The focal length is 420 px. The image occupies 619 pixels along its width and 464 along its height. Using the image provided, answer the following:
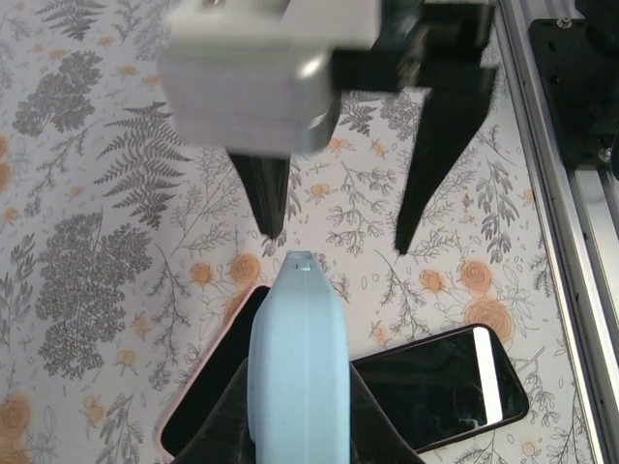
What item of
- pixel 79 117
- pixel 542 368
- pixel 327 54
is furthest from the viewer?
pixel 79 117

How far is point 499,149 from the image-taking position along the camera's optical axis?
1.413 ft

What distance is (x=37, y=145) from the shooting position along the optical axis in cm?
43.0

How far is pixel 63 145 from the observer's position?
0.429 m

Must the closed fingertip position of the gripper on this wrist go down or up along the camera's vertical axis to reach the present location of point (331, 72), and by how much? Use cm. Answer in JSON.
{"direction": "up", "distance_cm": 6.7}

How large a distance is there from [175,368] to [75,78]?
1.171ft

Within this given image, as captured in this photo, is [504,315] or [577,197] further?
[577,197]

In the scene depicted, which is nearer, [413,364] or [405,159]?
[413,364]

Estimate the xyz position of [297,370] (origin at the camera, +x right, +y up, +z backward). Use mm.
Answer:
(-2, -21, -63)

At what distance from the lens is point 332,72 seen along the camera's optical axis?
8.7cm

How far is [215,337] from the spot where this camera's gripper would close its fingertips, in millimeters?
270

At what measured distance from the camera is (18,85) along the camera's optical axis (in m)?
0.464

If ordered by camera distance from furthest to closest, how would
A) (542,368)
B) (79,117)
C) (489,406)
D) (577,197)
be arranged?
(79,117), (577,197), (542,368), (489,406)

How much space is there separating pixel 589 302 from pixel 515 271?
0.206 ft

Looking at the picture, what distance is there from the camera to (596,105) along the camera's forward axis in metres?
0.428

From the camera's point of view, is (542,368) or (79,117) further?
(79,117)

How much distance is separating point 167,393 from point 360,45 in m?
0.321

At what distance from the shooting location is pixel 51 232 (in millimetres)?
387

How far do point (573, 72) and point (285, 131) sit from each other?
1.453 ft

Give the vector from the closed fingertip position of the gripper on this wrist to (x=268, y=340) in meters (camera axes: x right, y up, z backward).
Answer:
(-0.004, 0.017, 0.030)

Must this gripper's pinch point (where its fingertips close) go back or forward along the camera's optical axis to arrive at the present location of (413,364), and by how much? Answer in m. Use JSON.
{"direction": "forward", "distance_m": 0.238}

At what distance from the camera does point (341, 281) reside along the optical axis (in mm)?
371

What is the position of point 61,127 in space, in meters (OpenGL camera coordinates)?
(-0.271, 0.114, -0.440)

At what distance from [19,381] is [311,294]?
372mm

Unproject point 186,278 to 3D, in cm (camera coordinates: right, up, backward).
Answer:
(-11.1, -4.2, -37.0)

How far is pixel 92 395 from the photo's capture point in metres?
0.328

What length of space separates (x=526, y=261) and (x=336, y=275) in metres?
0.171
